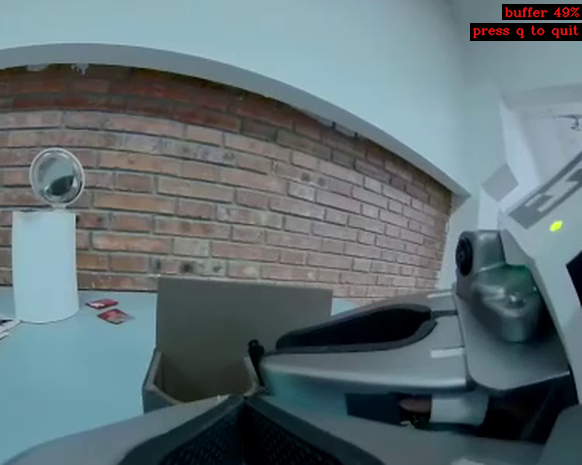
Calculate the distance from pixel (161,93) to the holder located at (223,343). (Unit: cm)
71.8 centimeters.
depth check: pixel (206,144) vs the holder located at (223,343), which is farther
Pixel (206,144).
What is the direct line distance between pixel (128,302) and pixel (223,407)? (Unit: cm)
53.4 centimeters.
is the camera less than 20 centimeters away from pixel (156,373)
Yes.
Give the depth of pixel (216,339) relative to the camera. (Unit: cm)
16.2 centimeters.
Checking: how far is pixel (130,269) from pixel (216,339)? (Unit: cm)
53.3 centimeters.
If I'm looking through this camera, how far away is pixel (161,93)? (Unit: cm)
58.0 centimeters.
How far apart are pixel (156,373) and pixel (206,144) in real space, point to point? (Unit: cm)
66.0 centimeters.
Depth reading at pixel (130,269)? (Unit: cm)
53.6 centimeters.
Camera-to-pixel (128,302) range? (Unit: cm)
45.6 centimeters.
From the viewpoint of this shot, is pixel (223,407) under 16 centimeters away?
Yes.
